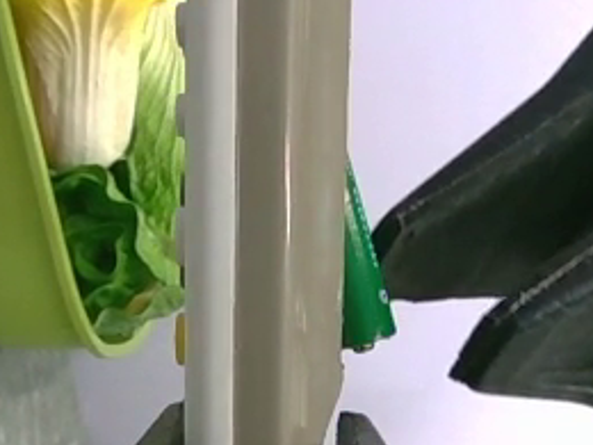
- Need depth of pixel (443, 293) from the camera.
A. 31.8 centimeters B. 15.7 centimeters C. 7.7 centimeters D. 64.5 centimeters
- B
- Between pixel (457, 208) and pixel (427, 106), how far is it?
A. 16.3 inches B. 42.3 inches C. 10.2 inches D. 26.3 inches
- D
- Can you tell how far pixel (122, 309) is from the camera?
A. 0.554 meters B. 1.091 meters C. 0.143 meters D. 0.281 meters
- A
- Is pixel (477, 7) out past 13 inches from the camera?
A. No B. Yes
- B
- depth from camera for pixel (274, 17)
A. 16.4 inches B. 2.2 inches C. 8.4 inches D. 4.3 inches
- D
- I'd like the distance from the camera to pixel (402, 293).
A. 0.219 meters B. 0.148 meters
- B
